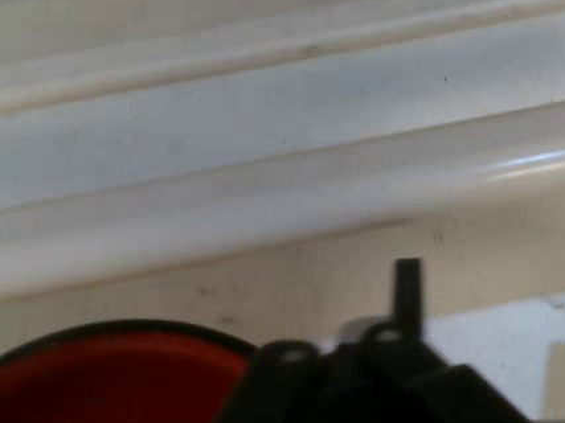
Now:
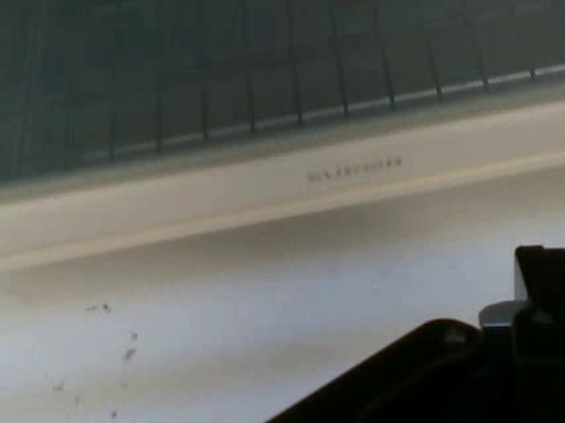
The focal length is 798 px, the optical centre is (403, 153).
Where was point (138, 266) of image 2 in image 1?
out of view
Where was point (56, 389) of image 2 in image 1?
out of view
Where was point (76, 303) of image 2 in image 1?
out of view
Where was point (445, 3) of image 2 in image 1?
out of view
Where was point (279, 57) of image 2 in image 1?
out of view
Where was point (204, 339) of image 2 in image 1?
out of view
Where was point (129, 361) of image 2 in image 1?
out of view
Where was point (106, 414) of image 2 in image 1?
out of view
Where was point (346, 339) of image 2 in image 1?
out of view
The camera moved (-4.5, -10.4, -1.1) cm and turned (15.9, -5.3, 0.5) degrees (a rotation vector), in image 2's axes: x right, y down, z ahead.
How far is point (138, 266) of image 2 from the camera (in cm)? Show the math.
Same point in image 1: out of view, so can't triangulate
Depth by eye ≈ 44.5 cm
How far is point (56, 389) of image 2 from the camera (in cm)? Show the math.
Same point in image 1: out of view, so can't triangulate
Depth by eye ≈ 40.5 cm
